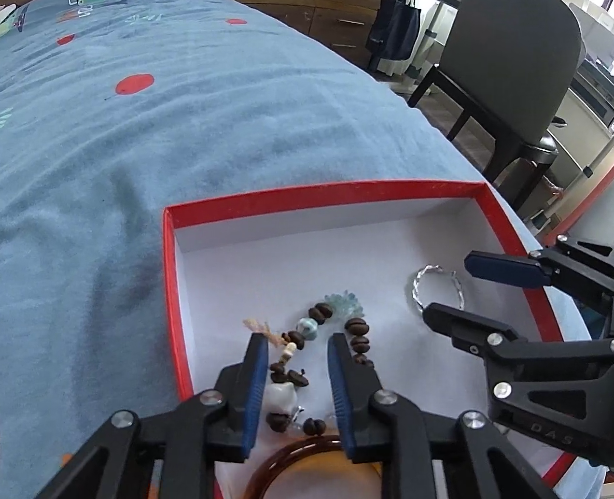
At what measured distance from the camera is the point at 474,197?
0.19m

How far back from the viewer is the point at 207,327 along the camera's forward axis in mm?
132

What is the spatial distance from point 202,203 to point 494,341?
143 millimetres

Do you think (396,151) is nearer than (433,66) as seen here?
Yes

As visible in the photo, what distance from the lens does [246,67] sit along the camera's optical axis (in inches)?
11.04

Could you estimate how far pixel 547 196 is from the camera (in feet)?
3.02

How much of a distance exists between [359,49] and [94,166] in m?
1.73

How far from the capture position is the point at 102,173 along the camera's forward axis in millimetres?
167

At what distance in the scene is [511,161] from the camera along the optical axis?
0.67 m

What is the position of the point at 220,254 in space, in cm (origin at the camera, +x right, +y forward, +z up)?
(-4.5, 14.9, -0.2)

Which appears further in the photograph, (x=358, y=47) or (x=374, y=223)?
(x=358, y=47)

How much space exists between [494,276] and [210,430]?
0.17m

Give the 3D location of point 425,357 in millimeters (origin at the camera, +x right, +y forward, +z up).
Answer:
(66, 148, -59)

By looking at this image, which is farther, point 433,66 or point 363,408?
point 433,66

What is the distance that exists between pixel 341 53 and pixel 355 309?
1.71 m

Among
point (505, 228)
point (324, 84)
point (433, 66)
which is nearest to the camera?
point (505, 228)

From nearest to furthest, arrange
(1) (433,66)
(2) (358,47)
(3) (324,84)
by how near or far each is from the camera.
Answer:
(3) (324,84), (1) (433,66), (2) (358,47)

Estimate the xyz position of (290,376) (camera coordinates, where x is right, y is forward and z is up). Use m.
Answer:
(-0.007, 0.126, -0.057)

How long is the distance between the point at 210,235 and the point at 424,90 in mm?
995

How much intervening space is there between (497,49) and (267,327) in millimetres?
888

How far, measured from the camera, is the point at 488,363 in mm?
103

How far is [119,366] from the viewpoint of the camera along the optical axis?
11.2 centimetres

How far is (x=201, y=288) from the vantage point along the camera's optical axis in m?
0.14
